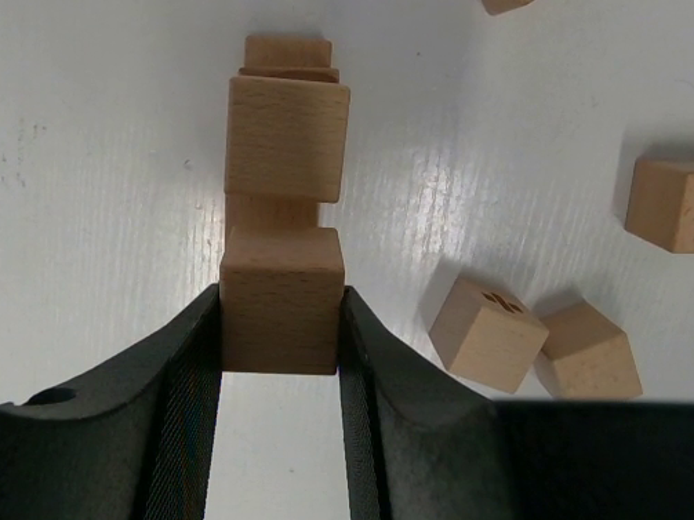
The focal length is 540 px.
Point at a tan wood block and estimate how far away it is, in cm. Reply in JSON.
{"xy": [287, 123], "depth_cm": 13.3}
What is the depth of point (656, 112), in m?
0.207
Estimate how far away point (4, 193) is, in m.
0.212
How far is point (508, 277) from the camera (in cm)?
22.5
